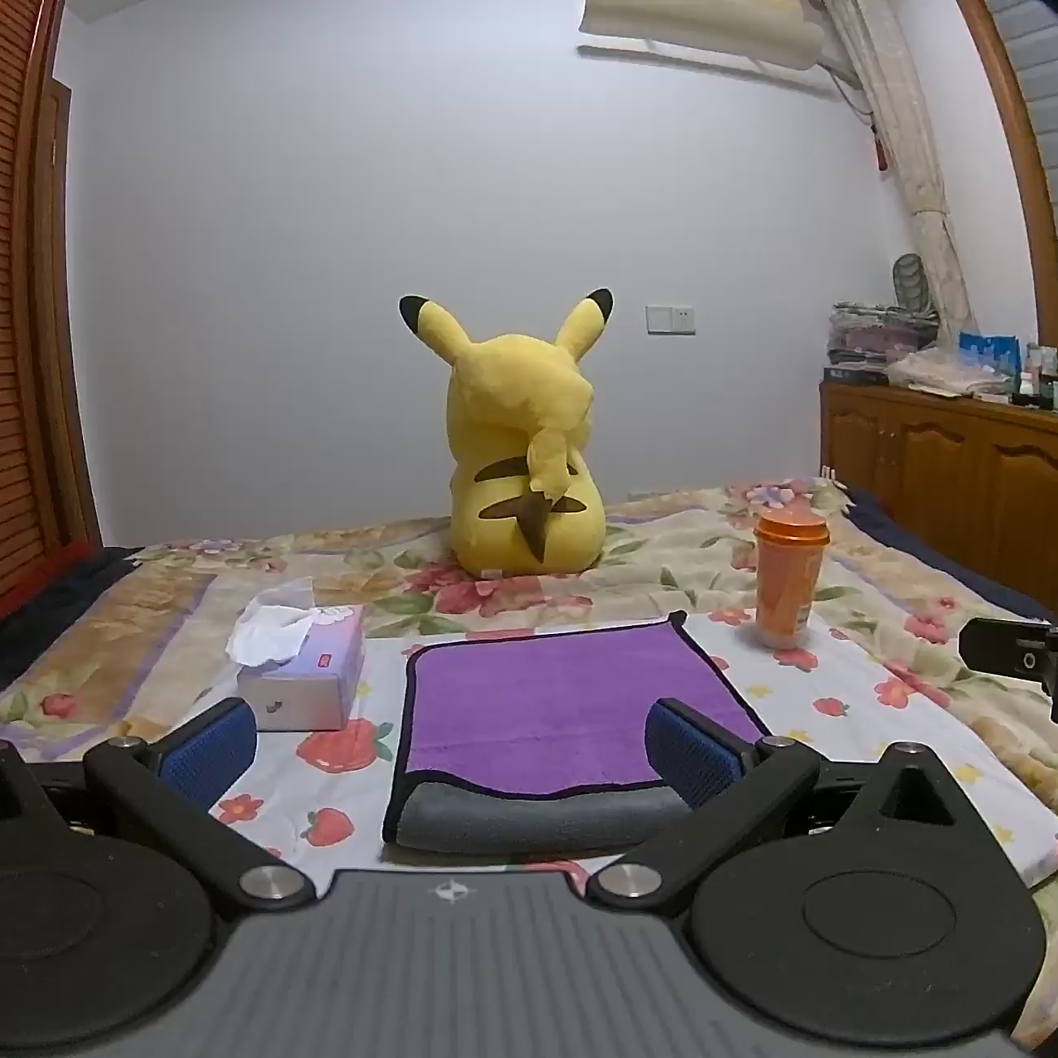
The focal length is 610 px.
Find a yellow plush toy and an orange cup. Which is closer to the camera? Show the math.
Yellow plush toy: at (528, 509), depth ≈ 81.5 cm
Orange cup: at (790, 534), depth ≈ 52.4 cm
Comparison: 52.4 < 81.5
Closer to the camera: orange cup
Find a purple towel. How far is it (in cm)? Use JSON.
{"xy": [541, 714], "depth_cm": 49.1}
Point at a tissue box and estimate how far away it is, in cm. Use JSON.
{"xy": [307, 692], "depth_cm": 48.1}
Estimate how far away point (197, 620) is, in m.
0.76
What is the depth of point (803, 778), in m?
0.08
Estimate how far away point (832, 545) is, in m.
0.89
